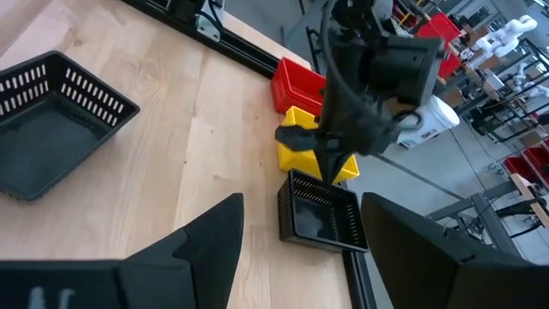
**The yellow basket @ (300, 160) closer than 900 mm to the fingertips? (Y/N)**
Y

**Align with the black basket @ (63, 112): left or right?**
Looks like left.

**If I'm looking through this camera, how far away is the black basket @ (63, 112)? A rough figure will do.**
Looks like 330 mm.

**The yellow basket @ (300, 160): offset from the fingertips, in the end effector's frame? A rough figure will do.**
Move 32 mm right, 125 mm down and 364 mm forward.

